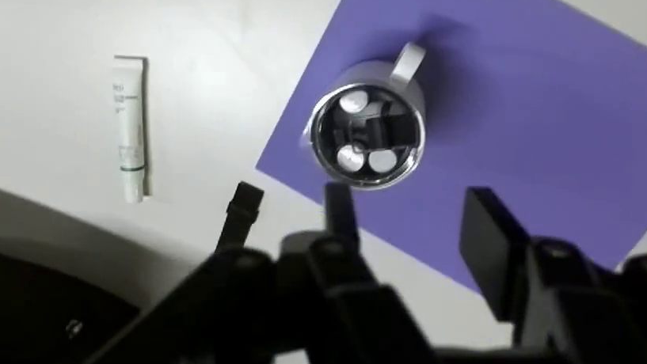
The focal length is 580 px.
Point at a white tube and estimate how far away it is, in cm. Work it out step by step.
Pixel: (128, 66)
Edge pixels: (128, 57), (128, 202)
Size in pixels = 202 - 57 = 145 px
Real size: about 14.3 cm
Distance = focal length * real size / size in pixels = 580 * 14.3 / 145 = 57.2 cm
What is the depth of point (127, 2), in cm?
53.7
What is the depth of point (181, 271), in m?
0.62
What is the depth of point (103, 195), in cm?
60.8
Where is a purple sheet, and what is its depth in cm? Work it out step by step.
Pixel: (575, 121)
Edge pixels: (430, 266), (569, 6)
Size in pixels = sqrt((569 - 430)^2 + (266 - 6)^2) = 295 px
Real size: about 25.9 cm
Distance = focal length * real size / size in pixels = 580 * 25.9 / 295 = 50.9 cm
